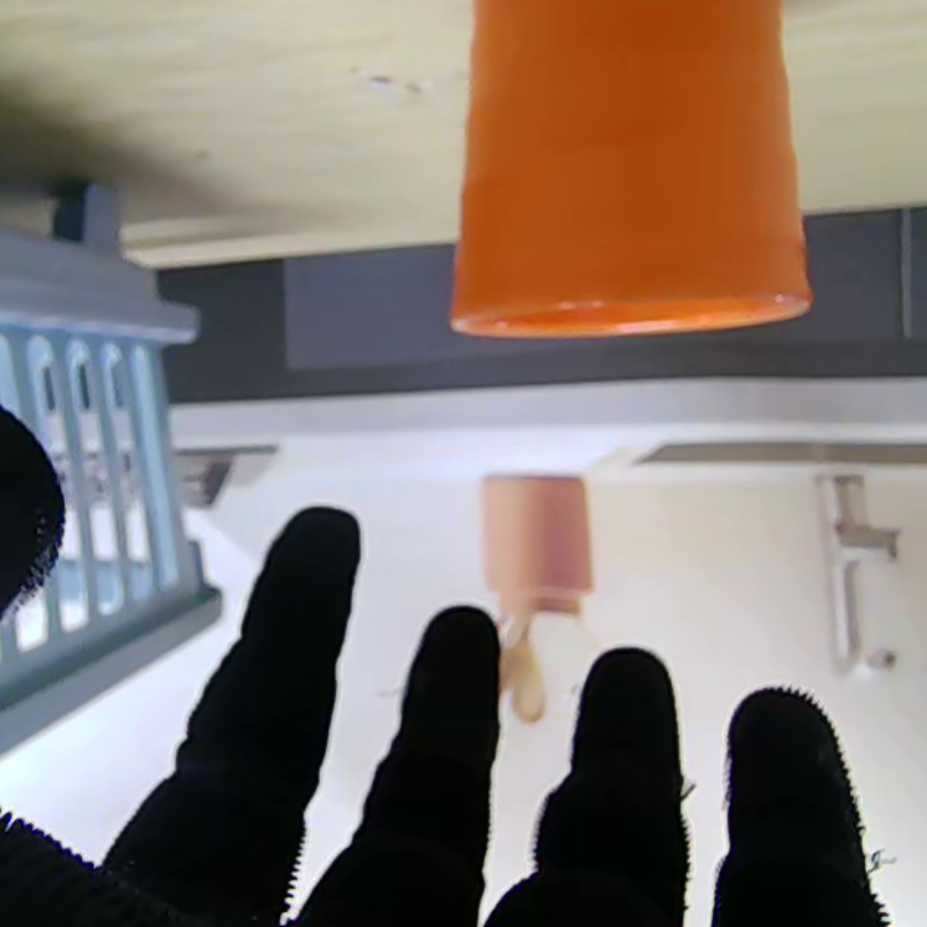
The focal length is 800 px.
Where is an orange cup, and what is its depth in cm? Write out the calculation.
Position in the image: (629, 134)
Edges: (465, 125), (791, 125)
Span in the image = 791 − 465 = 326 px
True span ≈ 5.8 cm
Distance from the camera = focal length × true span ÷ span in the image = 800 × 5.8 ÷ 326 = 14.2 cm
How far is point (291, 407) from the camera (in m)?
0.58
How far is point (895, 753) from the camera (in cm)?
43.3
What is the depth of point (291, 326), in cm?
57.1
